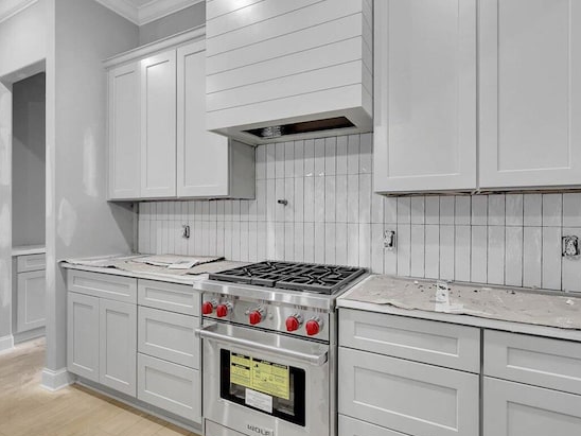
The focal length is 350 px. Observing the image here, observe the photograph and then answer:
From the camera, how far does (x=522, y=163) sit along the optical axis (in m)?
1.49

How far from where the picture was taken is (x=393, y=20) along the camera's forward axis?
1725mm

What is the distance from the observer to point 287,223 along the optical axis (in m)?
2.37

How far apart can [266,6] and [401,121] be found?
3.08ft

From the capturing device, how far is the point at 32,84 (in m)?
3.82

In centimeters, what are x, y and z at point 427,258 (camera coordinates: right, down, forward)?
(76, 22, 195)

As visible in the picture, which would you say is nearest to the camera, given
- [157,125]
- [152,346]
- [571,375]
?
[571,375]

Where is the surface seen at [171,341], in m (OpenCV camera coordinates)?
(-0.70, 0.72, 2.04)

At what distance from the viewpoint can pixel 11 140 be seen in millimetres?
3178

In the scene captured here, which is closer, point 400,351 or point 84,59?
point 400,351

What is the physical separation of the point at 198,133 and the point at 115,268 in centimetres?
106

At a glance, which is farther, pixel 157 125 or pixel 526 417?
pixel 157 125

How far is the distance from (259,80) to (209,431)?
192 centimetres

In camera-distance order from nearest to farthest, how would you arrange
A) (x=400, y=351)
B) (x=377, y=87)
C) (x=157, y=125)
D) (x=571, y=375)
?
1. (x=571, y=375)
2. (x=400, y=351)
3. (x=377, y=87)
4. (x=157, y=125)

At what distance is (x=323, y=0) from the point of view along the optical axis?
5.62 ft

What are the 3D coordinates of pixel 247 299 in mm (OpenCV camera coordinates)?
(-220, 415, 1781)

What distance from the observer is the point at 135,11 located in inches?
119

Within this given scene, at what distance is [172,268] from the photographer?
2.21 meters

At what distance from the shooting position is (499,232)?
70.2 inches

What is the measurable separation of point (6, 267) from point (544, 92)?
13.7 feet

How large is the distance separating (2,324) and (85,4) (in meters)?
2.90

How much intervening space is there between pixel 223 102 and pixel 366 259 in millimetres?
1242

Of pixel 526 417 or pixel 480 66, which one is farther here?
pixel 480 66
